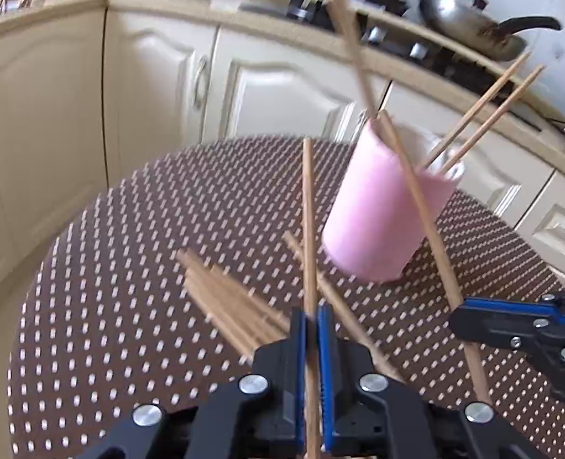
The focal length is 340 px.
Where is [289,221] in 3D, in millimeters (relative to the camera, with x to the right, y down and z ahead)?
(6, -7, 304)

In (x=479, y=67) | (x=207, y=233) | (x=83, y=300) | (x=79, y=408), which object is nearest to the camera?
(x=79, y=408)

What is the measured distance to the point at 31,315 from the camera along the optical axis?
0.585 ft

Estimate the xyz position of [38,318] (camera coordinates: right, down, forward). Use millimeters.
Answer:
(-163, 58, 178)

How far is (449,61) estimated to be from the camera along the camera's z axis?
71.7 centimetres

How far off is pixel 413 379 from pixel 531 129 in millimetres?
651

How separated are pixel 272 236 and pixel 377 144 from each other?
0.120 metres

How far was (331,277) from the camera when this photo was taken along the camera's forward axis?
0.266m

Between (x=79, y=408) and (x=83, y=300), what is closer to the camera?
(x=79, y=408)

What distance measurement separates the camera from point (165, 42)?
73.9 centimetres

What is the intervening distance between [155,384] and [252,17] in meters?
0.707

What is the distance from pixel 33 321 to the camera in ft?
0.578

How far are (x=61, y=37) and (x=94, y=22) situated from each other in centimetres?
12.0

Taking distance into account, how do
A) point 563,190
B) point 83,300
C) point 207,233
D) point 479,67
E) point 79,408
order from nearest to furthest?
point 79,408 → point 83,300 → point 207,233 → point 563,190 → point 479,67

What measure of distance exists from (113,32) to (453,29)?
0.906 m

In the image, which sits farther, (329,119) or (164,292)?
(329,119)

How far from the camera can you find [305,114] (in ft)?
2.390

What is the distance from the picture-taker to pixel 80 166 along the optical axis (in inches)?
38.30

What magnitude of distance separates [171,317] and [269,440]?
16.1 centimetres

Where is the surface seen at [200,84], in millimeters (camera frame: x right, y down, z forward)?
(-208, -360, 778)

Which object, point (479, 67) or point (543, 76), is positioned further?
point (543, 76)

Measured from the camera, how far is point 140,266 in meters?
0.232

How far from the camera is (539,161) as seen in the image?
555 mm
